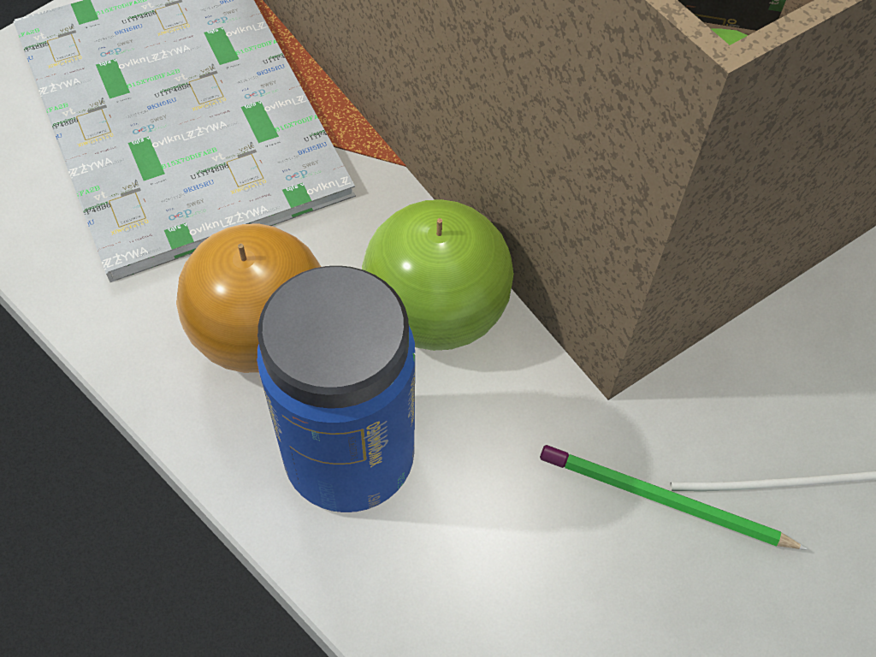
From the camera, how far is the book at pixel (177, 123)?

approx. 57.2 centimeters

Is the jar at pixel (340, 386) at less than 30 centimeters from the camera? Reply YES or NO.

NO

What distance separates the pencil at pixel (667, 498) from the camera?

approx. 46.5 centimeters

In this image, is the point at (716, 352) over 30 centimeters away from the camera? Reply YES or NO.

YES

